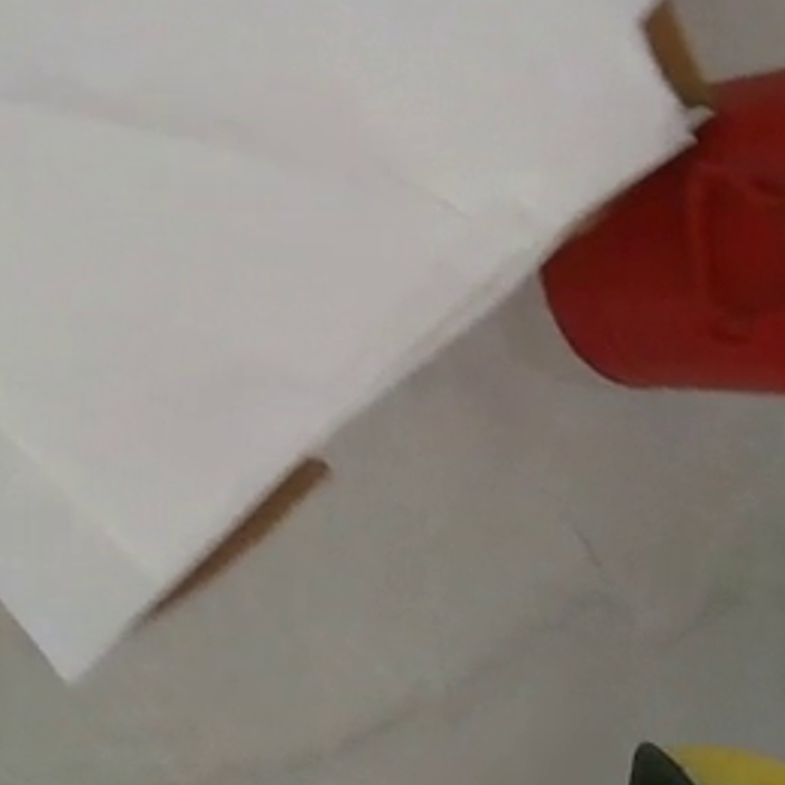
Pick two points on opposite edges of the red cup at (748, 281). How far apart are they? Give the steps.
True size ≈ 8.1 cm
Endpoints: (736, 82), (756, 392)
Apparent size = √((756 - 736)² + (392 - 82)²) = 311 px
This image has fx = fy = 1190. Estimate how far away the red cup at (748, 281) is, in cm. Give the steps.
Distance from the camera = focal length × true size / apparent size = 1190 × 8.1 / 311 = 31.0 cm
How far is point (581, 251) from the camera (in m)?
0.335
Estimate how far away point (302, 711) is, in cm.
31.6
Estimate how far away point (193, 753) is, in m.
0.301
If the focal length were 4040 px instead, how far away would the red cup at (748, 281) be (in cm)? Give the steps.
Distance from the camera = focal length × true size / apparent size = 4040 × 8.1 / 311 = 105.2 cm
